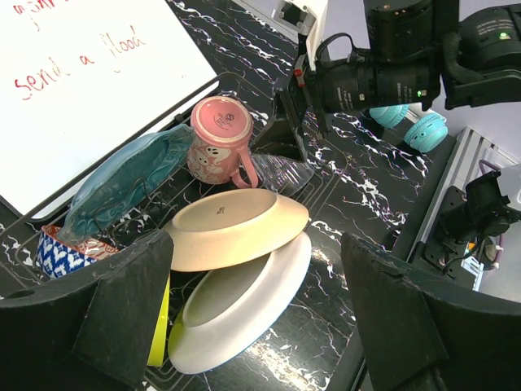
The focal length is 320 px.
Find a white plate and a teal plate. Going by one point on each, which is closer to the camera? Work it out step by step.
White plate: at (238, 300), depth ≈ 30.0 cm
Teal plate: at (133, 173), depth ≈ 40.2 cm
Comparison: 30.0 < 40.2
Closer: white plate
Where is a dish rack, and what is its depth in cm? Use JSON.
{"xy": [180, 189], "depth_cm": 52.4}
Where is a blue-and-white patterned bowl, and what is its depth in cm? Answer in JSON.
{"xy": [59, 260], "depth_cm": 32.7}
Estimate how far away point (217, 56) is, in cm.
68.6
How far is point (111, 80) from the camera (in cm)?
49.2
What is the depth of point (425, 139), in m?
0.655
